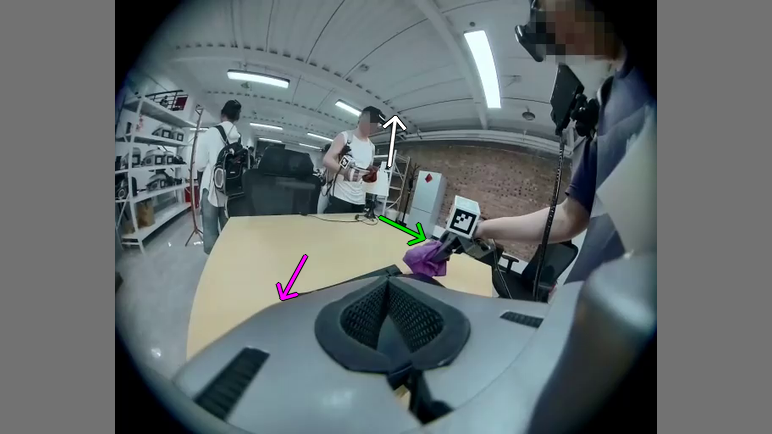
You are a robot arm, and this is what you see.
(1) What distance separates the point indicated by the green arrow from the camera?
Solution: About 79 cm.
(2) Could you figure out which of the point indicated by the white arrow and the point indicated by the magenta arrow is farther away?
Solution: The point indicated by the white arrow.
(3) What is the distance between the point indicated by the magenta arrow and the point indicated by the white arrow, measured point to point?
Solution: About 367 cm.
